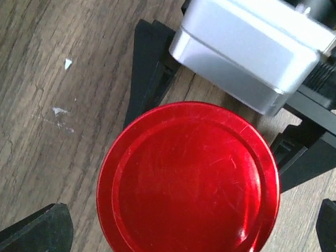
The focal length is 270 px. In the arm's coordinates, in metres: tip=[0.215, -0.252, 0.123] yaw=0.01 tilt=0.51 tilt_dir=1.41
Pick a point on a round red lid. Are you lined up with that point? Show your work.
Round red lid: pixel (189, 190)
Going straight down, the gripper lands at: (194, 218)
Error right in the picture ≈ -0.002 m
Error up in the picture ≈ 0.010 m
Picture right, in the arm's axes = (cos(yaw), sin(yaw)) = (cos(0.01), sin(0.01)) = (1.000, 0.010)
Picture up, in the arm's axes = (-sin(yaw), cos(yaw)) = (-0.010, 1.000)
Move = error right × picture right + error up × picture up = -0.002 × (1.000, 0.010) + 0.010 × (-0.010, 1.000) = (-0.002, 0.010) m
Goal = tip + move = (0.215, -0.252) + (-0.002, 0.010) = (0.213, -0.242) m
Length of the move = √((-0.002)² + 0.010²) = 0.010 m
Lined up (within 0.02 m)? 0.010 < 0.02, so yes
